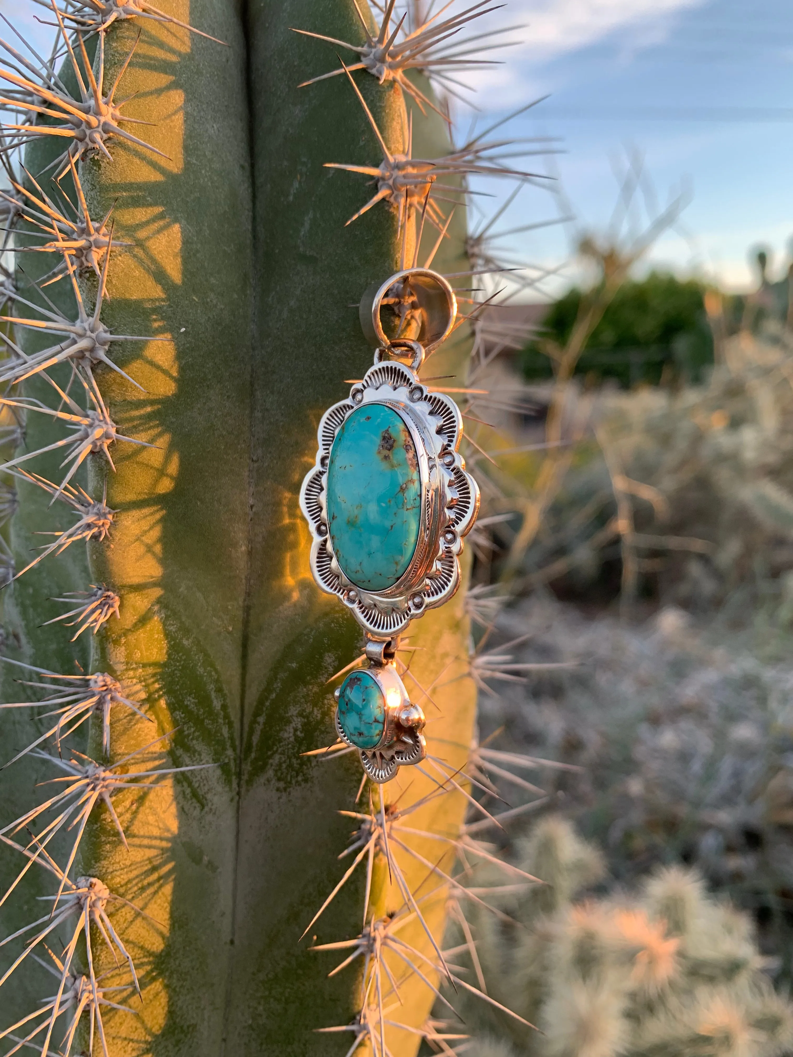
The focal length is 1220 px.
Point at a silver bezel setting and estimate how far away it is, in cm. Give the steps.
Pixel: (437, 500)
Edges: (392, 636), (408, 367)
Size in pixels = √((408 - 392)² + (636 - 367)²) = 269 px
Actual size ≈ 4.2 cm
Distance from the camera = focal length × actual size / size in pixels = 1220 × 4.2 / 269 = 19.0 cm
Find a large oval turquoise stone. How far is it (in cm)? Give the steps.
Pixel: (373, 497)
Edges: (373, 404), (373, 590)
Size in pixels = 590 - 404 = 186 px
Actual size ≈ 2.9 cm
Distance from the camera = focal length × actual size / size in pixels = 1220 × 2.9 / 186 = 19.0 cm
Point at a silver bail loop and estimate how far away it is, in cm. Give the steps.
Pixel: (408, 310)
Edges: (360, 320), (456, 299)
Size in pixels = √((456 - 360)² + (320 - 299)²) = 98 px
Actual size ≈ 1.5 cm
Distance from the camera = focal length × actual size / size in pixels = 1220 × 1.5 / 98 = 18.7 cm
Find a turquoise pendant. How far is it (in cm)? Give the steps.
Pixel: (389, 514)
Edges: (372, 780), (410, 269)
Size in pixels = √((410 - 372)² + (780 - 269)²) = 512 px
Actual size ≈ 7.9 cm
Distance from the camera = focal length × actual size / size in pixels = 1220 × 7.9 / 512 = 18.8 cm
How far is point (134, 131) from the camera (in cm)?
18.6
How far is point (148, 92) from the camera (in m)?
0.187
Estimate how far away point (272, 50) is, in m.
0.200
